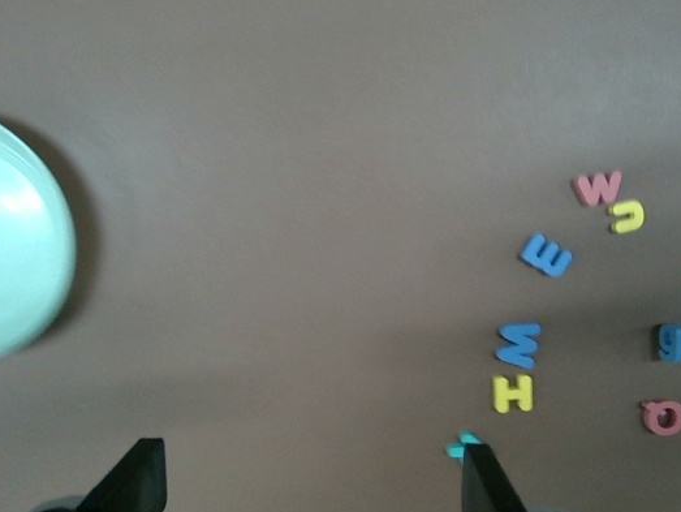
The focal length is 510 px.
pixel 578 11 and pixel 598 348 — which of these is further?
pixel 598 348

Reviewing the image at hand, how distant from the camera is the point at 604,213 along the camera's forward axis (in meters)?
0.415

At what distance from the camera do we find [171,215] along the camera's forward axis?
0.416m

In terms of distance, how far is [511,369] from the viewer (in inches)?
16.91

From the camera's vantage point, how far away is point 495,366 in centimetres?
42.9

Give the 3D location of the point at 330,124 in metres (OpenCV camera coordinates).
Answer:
(-0.008, -0.105, 0.408)

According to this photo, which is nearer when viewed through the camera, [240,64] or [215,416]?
[240,64]

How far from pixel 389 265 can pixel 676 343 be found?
0.245 m

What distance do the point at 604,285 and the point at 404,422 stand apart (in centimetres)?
20.7

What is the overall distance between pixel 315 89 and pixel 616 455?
410mm

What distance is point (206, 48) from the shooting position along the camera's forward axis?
40.2 centimetres

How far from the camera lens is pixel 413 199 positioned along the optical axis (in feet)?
1.358

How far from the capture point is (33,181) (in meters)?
0.405

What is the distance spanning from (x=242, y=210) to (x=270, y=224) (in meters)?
0.025

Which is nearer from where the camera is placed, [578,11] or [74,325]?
[578,11]

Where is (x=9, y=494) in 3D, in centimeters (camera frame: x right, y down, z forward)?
(-29.7, 21.4, 44.4)

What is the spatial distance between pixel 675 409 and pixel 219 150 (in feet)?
1.461

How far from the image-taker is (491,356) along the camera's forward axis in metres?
0.428

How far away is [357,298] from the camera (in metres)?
0.423

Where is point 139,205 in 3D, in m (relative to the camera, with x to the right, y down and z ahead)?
(-0.164, -0.041, 0.415)

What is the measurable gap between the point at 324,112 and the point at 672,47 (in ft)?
0.919
